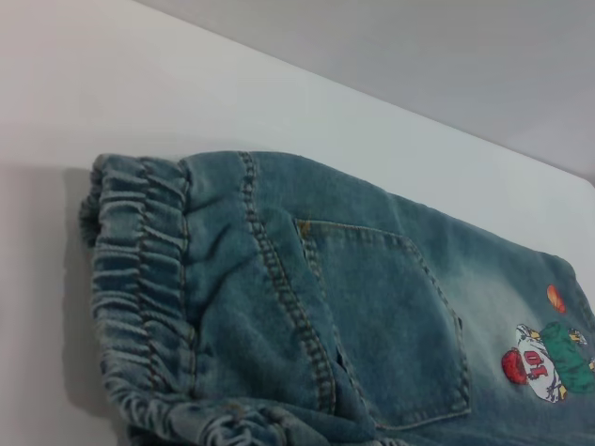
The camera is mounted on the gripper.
[request] Would you say the point at (114,133) or the point at (520,186) is farther from the camera?
A: the point at (520,186)
B: the point at (114,133)
[reply] A
[request] Relative to the camera, is the point at (219,355) nearer than the point at (477,174)?
A: Yes
B: No
[reply] A
[request] Depth estimate for the point at (249,340), please.
A: 11.9 cm
B: 25.5 cm
[reply] B
[request] I'd like the distance from the camera to the point at (158,352).
A: 35.9 cm
B: 14.5 cm
C: 22.8 cm
[reply] C
[request] What's the depth of the point at (55,241) in this frame?
A: 98.7 cm
B: 23.8 cm
C: 48.4 cm
D: 201.2 cm
[reply] B
